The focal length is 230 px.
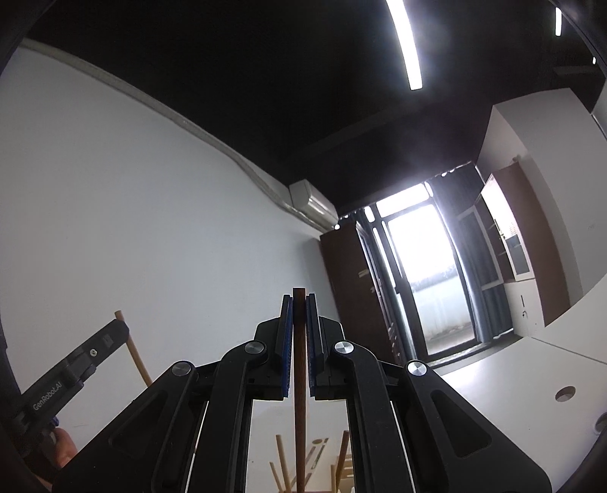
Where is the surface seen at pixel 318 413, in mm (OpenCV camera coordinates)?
(53, 616, 715)

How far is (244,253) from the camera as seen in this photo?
4.256 feet

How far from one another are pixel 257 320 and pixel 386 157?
2266mm

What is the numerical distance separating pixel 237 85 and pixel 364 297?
2072 millimetres

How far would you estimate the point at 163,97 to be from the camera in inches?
38.51

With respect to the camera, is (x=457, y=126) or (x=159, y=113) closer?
(x=159, y=113)

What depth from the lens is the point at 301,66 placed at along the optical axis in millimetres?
1409

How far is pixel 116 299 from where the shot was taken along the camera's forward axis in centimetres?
55.6

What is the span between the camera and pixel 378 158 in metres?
2.46

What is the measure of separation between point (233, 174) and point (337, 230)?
1.25m

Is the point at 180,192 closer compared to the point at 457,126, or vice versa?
the point at 180,192

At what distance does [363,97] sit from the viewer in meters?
1.76

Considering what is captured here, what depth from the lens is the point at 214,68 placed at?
1.04m

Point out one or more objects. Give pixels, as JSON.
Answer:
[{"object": "dark brown wooden handle", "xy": [300, 398]}, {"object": "white cabinet", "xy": [526, 296]}]

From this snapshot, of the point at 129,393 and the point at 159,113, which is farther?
the point at 159,113

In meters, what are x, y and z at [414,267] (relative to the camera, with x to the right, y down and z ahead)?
(1.479, 0.248, 2.906)

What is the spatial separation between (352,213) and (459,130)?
6.316 feet

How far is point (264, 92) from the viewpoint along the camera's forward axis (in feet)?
4.77
